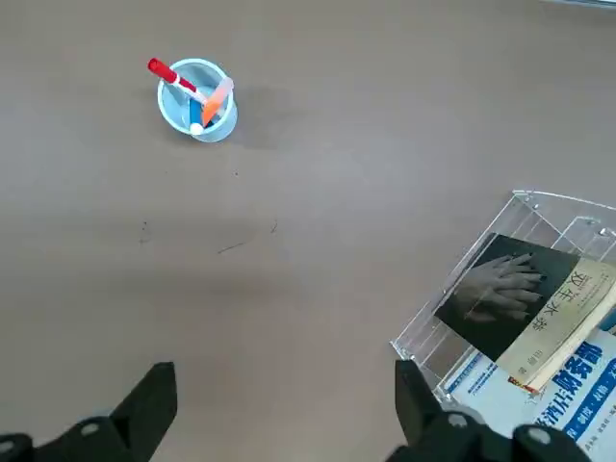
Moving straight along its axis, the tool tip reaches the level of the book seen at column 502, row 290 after 34.4 cm.
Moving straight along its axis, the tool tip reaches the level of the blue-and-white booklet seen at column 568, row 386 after 23.1 cm.
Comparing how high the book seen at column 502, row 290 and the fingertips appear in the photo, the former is higher.
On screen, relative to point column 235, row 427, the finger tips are higher.
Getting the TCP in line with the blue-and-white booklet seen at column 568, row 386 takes 28.8 cm right and 13.9 cm down.
